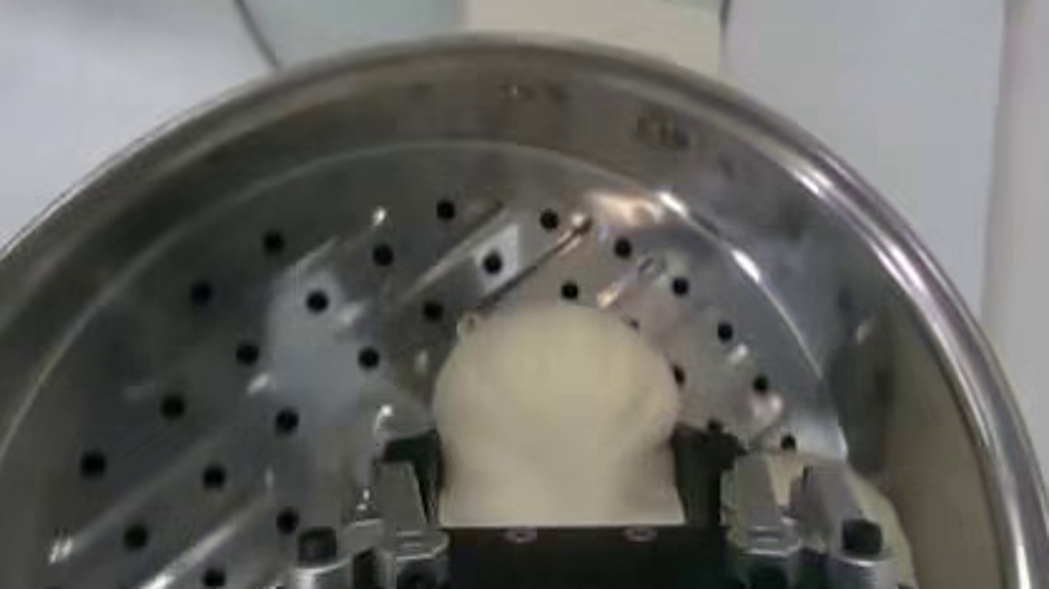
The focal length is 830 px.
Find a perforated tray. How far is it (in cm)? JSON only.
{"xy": [169, 412], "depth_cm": 23.7}
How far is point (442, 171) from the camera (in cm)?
26.5
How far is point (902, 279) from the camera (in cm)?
23.2
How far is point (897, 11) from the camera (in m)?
0.52
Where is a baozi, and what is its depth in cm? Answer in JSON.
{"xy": [555, 399], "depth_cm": 21.8}
